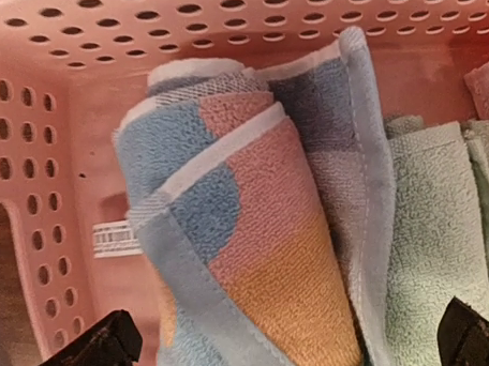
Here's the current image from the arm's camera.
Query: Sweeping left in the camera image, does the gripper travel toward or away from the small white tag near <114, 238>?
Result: toward
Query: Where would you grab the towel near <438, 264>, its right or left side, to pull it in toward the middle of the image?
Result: left
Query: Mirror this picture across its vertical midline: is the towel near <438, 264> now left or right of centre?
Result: left
